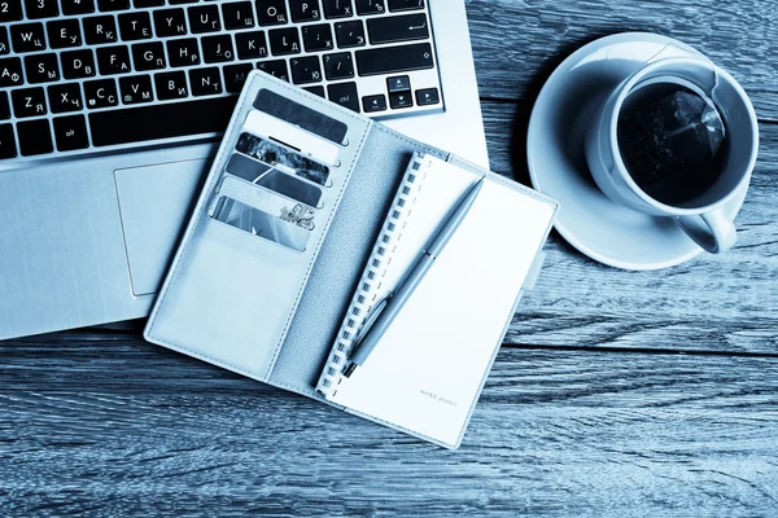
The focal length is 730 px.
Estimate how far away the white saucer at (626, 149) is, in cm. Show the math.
Edges: (642, 32), (642, 270)
True span parallel to the image plane ≈ 18.1 cm
Span in pixels = 270 − 32 = 238 px
Depth = focal length × true span / span in pixels = 730 × 18.1 / 238 = 55.5 cm
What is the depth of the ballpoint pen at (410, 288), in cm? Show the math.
Edges: (481, 179), (344, 376)
True span parallel to the image plane ≈ 17.0 cm
Span in pixels = √((481 − 344)² + (376 − 179)²) = 240 px
Depth = focal length × true span / span in pixels = 730 × 17.0 / 240 = 51.7 cm
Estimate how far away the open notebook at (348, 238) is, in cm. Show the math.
Edges: (197, 198), (509, 325)
True span parallel to the image plane ≈ 24.0 cm
Span in pixels = √((509 − 197)² + (325 − 198)²) = 337 px
Depth = focal length × true span / span in pixels = 730 × 24.0 / 337 = 52.0 cm
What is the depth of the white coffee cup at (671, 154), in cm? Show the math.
Edges: (704, 59), (704, 251)
True span parallel to the image plane ≈ 13.1 cm
Span in pixels = 251 − 59 = 192 px
Depth = focal length × true span / span in pixels = 730 × 13.1 / 192 = 49.8 cm
